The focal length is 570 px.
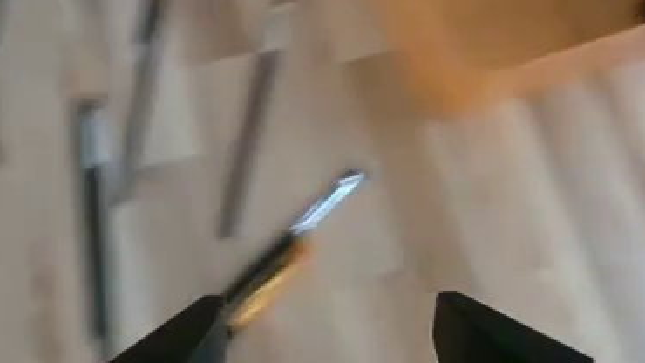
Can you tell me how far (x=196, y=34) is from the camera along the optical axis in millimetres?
316

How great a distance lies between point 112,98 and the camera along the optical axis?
299 mm

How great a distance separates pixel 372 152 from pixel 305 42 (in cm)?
7.3

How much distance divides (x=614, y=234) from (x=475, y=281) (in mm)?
83

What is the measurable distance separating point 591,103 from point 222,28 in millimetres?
213

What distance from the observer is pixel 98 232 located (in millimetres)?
278

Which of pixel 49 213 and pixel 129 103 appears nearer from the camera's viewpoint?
pixel 49 213

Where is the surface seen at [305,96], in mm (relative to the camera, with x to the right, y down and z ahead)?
(-10, -46, 312)

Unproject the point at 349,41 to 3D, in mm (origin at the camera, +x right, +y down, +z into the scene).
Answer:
(14, -79, 325)

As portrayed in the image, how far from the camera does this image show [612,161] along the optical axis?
32.3 centimetres

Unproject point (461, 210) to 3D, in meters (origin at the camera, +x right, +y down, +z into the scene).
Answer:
(0.073, 0.016, 0.305)

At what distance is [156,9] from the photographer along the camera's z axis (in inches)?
12.46

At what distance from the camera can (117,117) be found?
0.974ft

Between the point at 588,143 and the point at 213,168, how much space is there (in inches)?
8.15

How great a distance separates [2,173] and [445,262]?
234mm

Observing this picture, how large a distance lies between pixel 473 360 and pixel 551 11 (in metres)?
0.307

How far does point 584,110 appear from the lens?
1.081 feet

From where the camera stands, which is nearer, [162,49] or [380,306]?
[380,306]

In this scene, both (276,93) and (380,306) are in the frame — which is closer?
(380,306)

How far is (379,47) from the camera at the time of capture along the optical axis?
1.068 feet

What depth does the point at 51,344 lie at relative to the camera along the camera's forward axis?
0.857 ft
